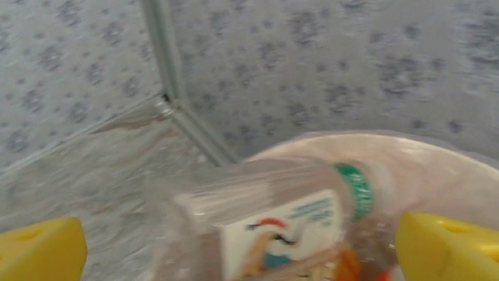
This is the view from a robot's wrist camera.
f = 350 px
**How far in the gripper's pointing direction does the bin located at (x=450, y=162) lie beyond the fingertips? Measure in centimetres. Roughly is fine. Use a full sentence.**
The along-axis distance from the fingertips to the bin located at (x=450, y=162) works out to 12 cm.

**Should you shift left or right to be lined up with the bin located at (x=450, y=162)? Use a full sentence.**
Relative to my fingers, the bin located at (x=450, y=162) is on my right.

